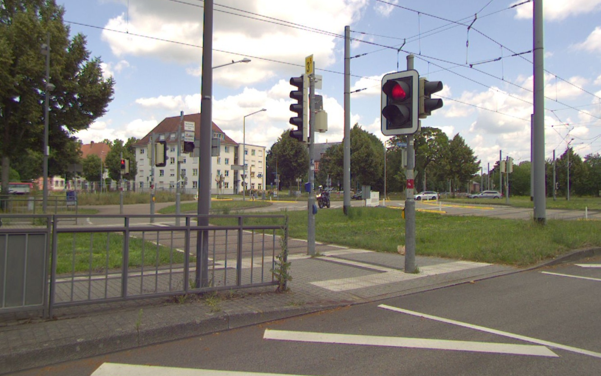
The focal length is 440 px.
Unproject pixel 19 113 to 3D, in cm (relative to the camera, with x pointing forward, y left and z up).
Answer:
(2397, 1618, 410)

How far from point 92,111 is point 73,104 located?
7.51 feet

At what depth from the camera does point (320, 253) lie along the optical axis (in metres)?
9.30

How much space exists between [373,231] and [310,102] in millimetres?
5526

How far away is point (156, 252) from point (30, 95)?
1907cm

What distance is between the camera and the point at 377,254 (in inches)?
366

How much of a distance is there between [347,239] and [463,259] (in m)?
3.29

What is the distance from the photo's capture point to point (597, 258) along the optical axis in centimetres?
912

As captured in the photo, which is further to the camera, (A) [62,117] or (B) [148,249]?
(A) [62,117]

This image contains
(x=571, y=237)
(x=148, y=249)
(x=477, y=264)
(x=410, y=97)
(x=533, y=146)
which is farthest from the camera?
(x=533, y=146)

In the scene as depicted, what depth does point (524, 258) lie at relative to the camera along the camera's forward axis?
8.58 meters

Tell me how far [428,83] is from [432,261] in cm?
306

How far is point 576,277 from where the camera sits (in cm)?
738

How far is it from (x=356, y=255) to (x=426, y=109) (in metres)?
3.19

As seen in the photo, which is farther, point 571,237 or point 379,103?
point 571,237

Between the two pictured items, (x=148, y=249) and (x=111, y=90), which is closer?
(x=148, y=249)

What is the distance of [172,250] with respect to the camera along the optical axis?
871 cm

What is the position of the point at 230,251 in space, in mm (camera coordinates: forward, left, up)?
(9201, 1476, -1275)

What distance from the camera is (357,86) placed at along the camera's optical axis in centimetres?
2083

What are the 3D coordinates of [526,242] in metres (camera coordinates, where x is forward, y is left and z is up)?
(9.71, -4.62, -1.08)

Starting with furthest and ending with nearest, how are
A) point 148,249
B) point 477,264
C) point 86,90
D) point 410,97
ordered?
point 86,90, point 148,249, point 477,264, point 410,97

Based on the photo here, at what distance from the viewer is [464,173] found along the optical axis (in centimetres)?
8215

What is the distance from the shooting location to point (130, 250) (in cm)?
888
